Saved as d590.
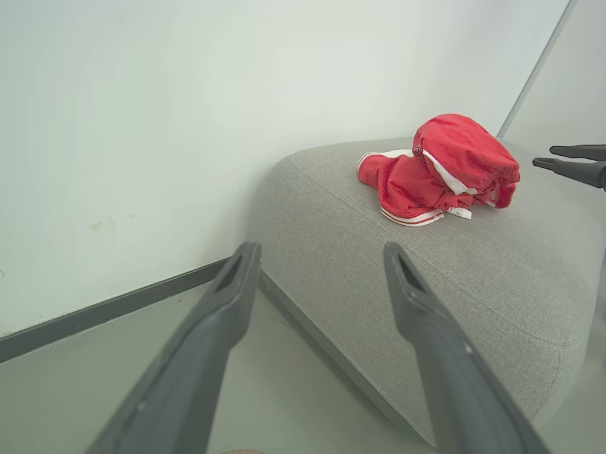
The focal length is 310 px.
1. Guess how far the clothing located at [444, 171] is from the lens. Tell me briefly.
14 inches from the camera.
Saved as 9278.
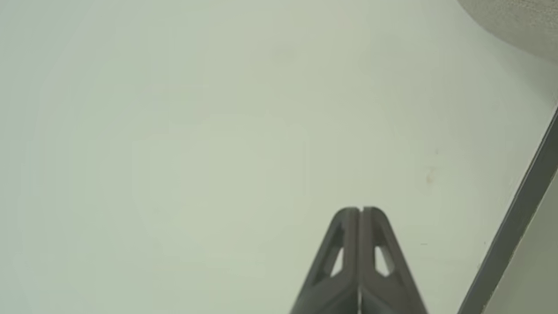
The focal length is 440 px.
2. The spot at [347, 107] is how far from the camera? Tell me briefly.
Somewhere near 23 inches.
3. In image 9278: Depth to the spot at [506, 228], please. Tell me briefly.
That's 26 inches.
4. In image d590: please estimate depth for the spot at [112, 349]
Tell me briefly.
20 inches.
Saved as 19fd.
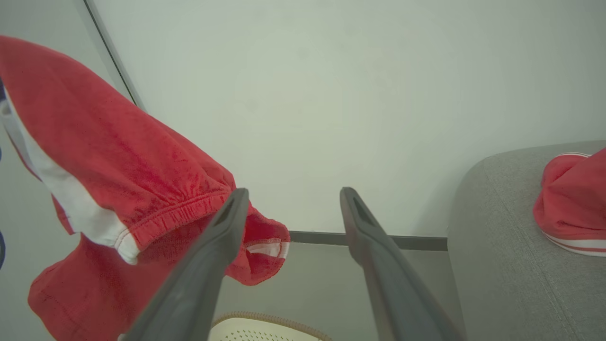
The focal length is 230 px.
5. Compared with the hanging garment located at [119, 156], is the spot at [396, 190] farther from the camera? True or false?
True.
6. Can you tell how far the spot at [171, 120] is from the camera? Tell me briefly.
Depth: 29 inches.
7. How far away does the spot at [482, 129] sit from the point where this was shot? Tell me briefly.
It's 18 inches away.
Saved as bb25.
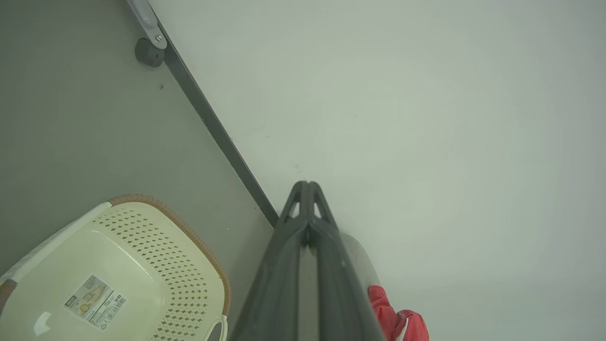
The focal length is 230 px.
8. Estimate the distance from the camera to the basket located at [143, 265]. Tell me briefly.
Depth: 17 inches.
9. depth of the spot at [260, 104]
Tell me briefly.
Roughly 24 inches from the viewpoint.
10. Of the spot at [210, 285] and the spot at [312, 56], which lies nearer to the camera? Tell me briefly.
Going with the spot at [210, 285].
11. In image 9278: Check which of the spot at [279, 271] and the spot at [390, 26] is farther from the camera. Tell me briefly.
the spot at [279, 271]
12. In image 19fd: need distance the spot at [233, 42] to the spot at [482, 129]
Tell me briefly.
I get 23 inches.
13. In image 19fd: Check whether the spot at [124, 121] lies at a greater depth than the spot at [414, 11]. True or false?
False.
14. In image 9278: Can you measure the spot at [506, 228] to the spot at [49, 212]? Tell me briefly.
Close to 28 inches.
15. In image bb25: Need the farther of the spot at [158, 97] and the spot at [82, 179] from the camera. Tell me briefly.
My answer is the spot at [158, 97].
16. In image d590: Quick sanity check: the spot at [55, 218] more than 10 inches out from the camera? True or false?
True.
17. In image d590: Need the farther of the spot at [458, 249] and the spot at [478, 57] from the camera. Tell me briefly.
I'd go with the spot at [478, 57].
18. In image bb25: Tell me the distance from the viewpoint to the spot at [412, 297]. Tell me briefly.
Close to 39 inches.
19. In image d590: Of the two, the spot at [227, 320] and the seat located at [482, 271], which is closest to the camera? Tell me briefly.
The spot at [227, 320] is nearer the lens.
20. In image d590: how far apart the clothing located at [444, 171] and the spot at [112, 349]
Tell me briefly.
Somewhere around 23 inches.
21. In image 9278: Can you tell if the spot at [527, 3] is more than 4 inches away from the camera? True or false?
True.
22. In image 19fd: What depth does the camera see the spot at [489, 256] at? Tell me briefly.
Roughly 12 inches.
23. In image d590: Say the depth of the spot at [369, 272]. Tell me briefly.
17 inches from the camera.
